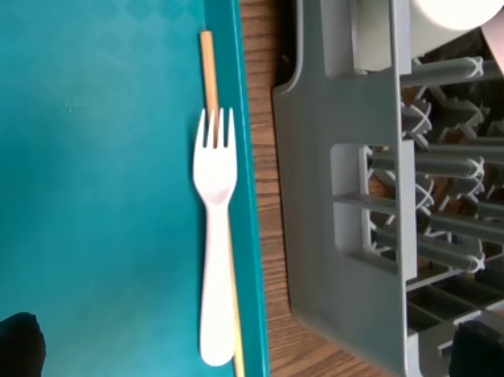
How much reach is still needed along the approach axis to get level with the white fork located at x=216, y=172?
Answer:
Roughly 156 millimetres.
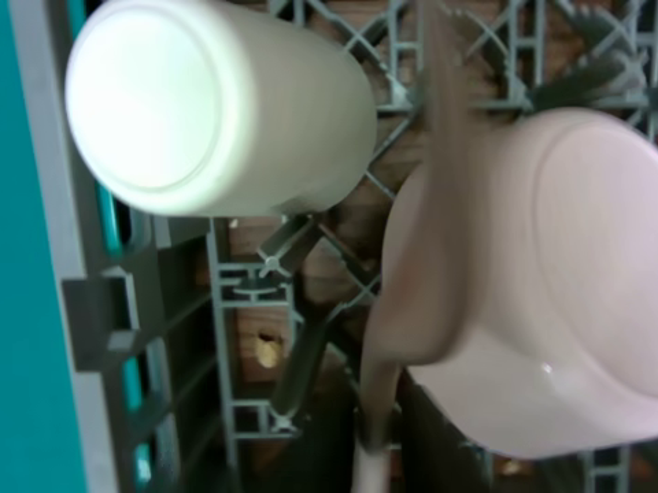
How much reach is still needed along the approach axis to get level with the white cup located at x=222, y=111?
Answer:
Roughly 38 millimetres.
